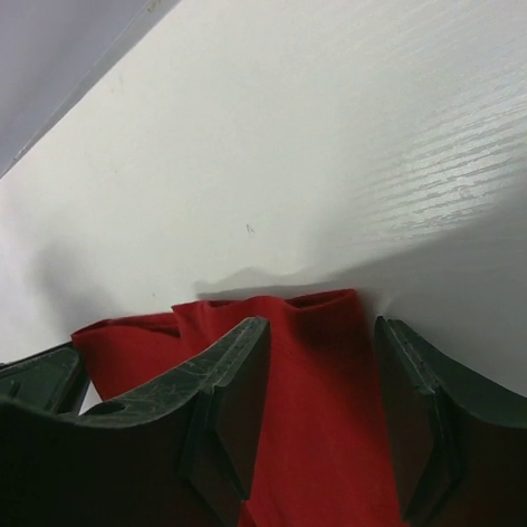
**Question:** Does the red cloth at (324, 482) lie closer than 5.9 cm to the tips of the claw?
A. No
B. Yes
**Answer:** A

